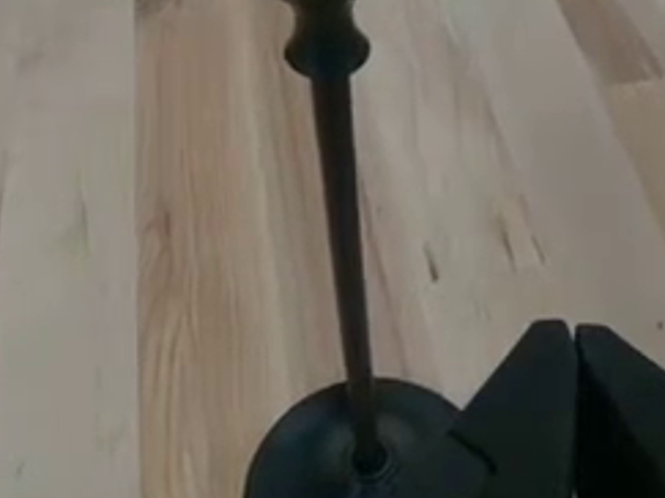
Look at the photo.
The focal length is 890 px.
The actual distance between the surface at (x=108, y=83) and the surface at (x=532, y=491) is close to 314 millimetres.
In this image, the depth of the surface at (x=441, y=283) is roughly 285 millimetres.
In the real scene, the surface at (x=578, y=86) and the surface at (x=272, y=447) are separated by 183 millimetres, point to point.
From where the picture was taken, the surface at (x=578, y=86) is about 335 millimetres away.
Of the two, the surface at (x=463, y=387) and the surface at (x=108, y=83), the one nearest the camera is the surface at (x=463, y=387).
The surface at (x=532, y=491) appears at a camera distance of 63 millimetres.
